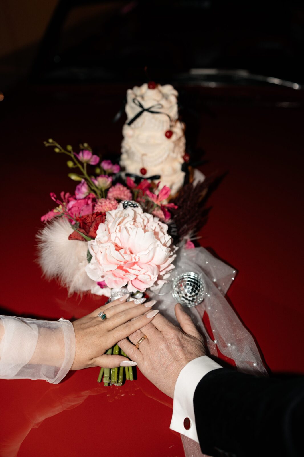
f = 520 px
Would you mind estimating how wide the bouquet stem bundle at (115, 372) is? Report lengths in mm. 49
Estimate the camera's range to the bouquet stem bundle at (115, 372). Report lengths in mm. 784
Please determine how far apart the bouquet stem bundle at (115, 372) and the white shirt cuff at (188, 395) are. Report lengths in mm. 126
